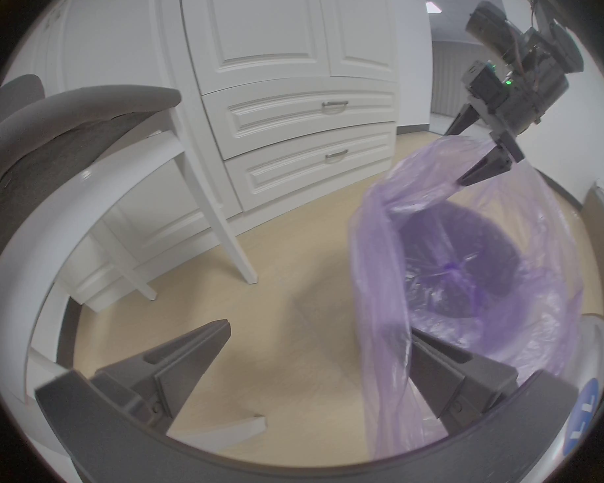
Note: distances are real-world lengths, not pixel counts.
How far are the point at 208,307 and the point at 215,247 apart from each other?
233mm

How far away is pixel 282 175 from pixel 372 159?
450mm

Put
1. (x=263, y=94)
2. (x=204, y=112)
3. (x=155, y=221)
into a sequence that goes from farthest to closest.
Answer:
(x=155, y=221) → (x=263, y=94) → (x=204, y=112)

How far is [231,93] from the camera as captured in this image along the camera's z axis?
1.072ft

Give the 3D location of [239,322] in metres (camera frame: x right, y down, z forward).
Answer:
(-0.149, 0.192, 0.371)

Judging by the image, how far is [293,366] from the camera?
28.6 cm

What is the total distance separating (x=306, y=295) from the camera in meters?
0.40

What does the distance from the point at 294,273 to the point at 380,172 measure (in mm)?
713

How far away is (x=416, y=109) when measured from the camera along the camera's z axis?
1.34 m

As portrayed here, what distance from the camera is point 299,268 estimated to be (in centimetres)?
46.1

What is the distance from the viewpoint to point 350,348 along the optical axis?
0.29m

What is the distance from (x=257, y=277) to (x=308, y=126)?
487 millimetres

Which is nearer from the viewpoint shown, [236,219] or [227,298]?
[227,298]

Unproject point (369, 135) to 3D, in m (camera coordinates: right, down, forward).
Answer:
(0.286, -0.449, 0.620)

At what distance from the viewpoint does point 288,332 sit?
1.111 feet

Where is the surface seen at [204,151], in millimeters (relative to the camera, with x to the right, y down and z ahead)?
(-261, -238, 383)

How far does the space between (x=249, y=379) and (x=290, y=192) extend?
0.57m

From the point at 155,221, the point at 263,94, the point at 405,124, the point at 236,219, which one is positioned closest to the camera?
the point at 263,94

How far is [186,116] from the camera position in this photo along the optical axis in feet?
1.01

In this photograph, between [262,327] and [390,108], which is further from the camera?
[390,108]

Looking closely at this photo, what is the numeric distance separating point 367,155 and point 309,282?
618 mm

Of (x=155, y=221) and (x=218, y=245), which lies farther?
(x=218, y=245)

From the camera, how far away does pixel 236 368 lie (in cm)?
29.3
